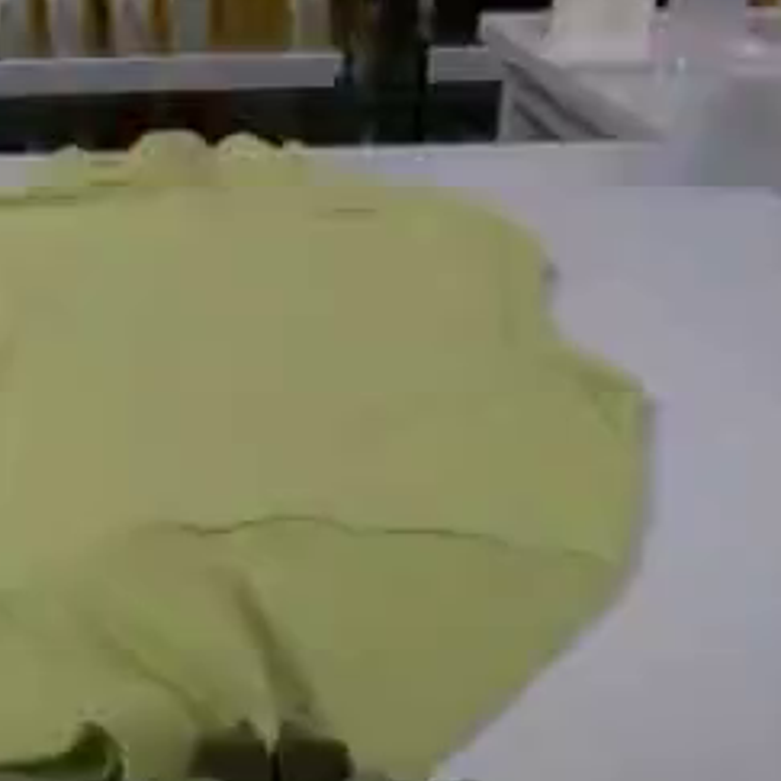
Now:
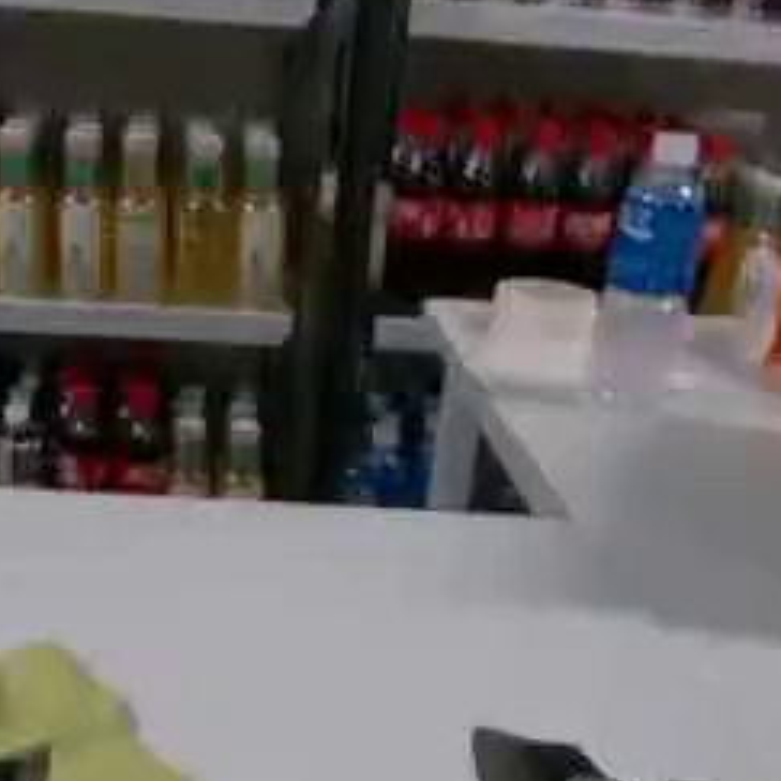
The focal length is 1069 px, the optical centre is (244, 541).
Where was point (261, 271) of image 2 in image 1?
[310, 10]
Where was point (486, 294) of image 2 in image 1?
[543, 1]
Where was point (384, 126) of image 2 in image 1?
out of view
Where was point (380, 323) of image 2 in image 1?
[433, 53]
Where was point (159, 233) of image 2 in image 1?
out of view
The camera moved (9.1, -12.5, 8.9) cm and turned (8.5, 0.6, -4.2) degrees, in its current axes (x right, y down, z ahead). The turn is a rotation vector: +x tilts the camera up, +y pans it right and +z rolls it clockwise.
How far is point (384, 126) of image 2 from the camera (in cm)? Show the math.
Same point in image 1: out of view, so can't triangulate
Depth ~ 112.0 cm
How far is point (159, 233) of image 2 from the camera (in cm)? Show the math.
Same point in image 1: out of view, so can't triangulate
Depth ~ 126.7 cm
